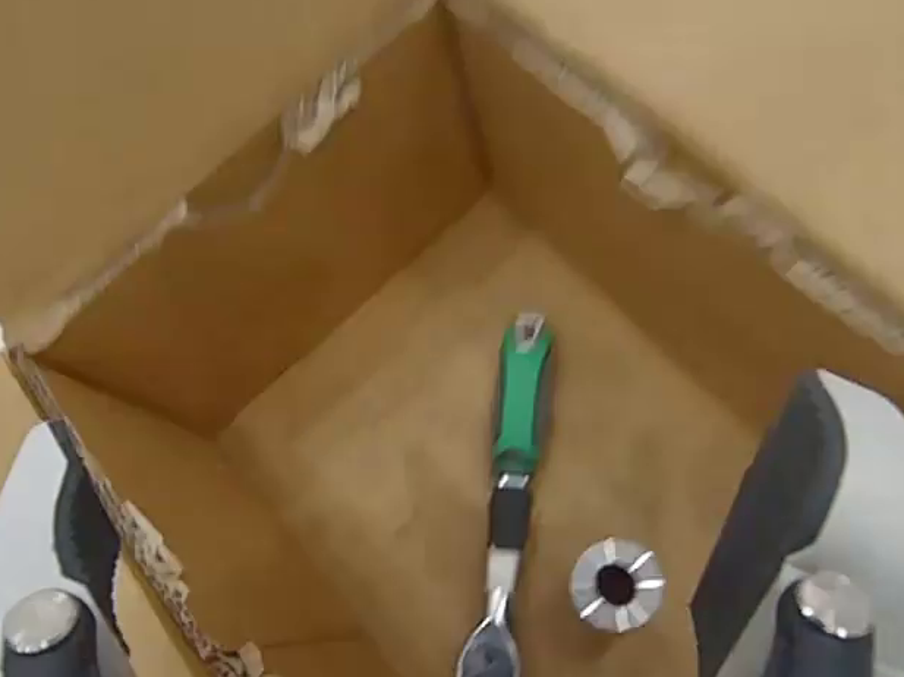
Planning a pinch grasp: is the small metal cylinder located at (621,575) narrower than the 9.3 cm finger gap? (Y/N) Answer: Y.
